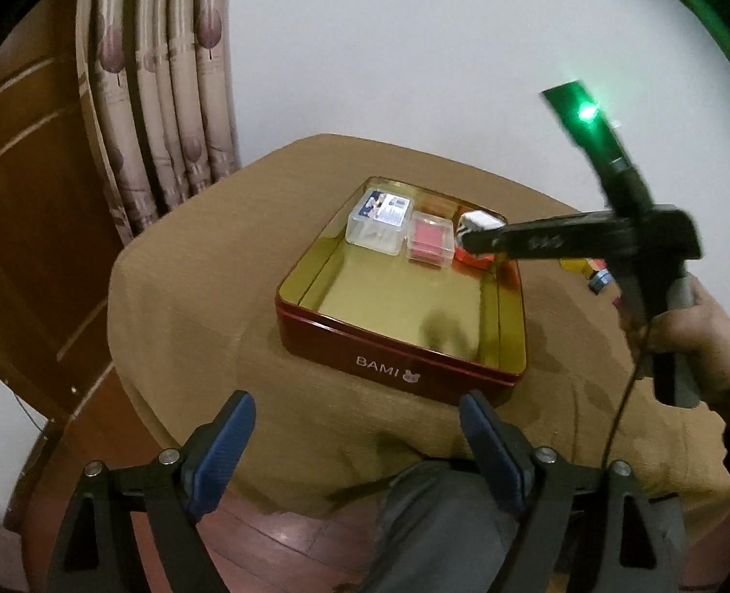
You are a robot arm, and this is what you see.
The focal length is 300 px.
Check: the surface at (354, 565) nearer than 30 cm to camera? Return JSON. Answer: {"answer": false}
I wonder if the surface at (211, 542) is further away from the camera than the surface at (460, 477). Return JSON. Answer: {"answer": true}
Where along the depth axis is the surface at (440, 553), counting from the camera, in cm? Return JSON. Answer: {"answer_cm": 14.6}
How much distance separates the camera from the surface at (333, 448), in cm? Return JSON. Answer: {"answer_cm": 22.9}
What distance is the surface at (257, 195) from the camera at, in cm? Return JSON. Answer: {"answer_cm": 40.2}
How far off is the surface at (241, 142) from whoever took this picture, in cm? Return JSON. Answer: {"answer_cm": 79.9}
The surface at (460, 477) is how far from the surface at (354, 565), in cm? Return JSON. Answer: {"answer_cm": 55.9}
